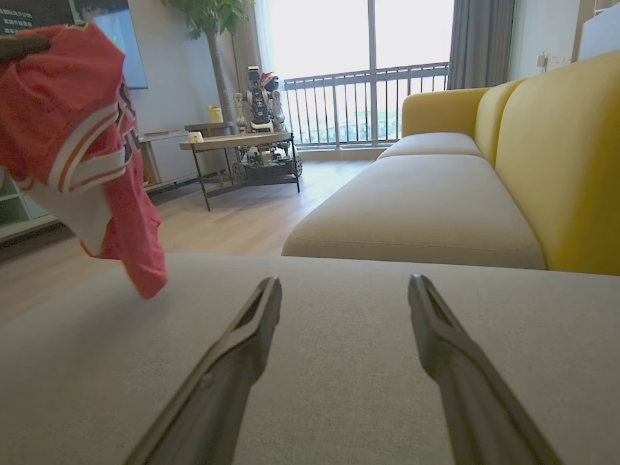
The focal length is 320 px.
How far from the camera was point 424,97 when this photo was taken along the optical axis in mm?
2443

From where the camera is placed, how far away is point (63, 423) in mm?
287

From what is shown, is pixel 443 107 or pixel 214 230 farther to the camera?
pixel 443 107

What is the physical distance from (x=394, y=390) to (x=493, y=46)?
11.297 ft

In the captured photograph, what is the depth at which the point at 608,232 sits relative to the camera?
46.1 centimetres

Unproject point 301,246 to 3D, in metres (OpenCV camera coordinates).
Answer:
(-0.018, 0.032, 0.751)

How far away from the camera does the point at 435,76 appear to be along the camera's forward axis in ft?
10.25

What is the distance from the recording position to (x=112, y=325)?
1.367 ft

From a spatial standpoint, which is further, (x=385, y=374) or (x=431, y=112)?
(x=431, y=112)

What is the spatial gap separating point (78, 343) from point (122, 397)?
0.445 feet

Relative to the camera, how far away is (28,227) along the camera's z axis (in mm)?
1840

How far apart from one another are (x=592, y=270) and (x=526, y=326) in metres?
0.31

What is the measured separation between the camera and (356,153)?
12.013 ft

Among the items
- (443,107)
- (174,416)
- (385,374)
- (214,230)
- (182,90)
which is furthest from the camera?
(182,90)

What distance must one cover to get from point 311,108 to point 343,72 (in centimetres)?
54.8

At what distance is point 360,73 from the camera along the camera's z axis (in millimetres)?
3411

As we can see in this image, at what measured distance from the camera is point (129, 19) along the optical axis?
8.551ft

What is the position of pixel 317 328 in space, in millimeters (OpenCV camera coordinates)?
(9, 103, 346)

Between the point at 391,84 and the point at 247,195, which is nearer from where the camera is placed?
the point at 247,195

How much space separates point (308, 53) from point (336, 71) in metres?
0.38

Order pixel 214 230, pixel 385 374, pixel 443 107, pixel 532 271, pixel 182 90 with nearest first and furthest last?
pixel 385 374, pixel 532 271, pixel 214 230, pixel 443 107, pixel 182 90

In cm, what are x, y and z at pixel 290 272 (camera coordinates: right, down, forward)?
(-2.7, 6.0, 48.4)

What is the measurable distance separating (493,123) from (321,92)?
2.55 meters
